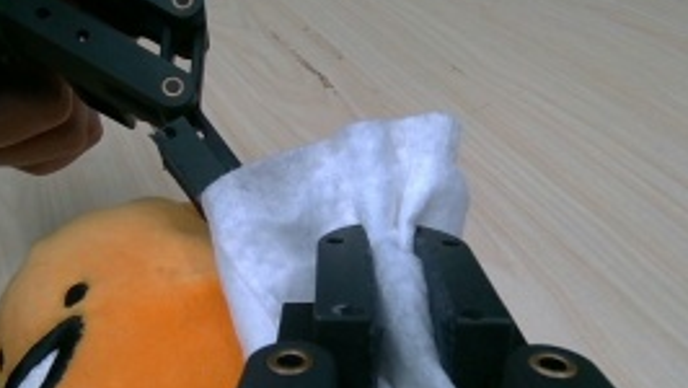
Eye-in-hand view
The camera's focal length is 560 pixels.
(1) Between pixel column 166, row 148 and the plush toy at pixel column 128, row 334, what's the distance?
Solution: 4.9 centimetres
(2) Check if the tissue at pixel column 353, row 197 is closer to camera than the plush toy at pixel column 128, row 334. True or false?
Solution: False
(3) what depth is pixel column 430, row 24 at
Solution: 42.7 centimetres
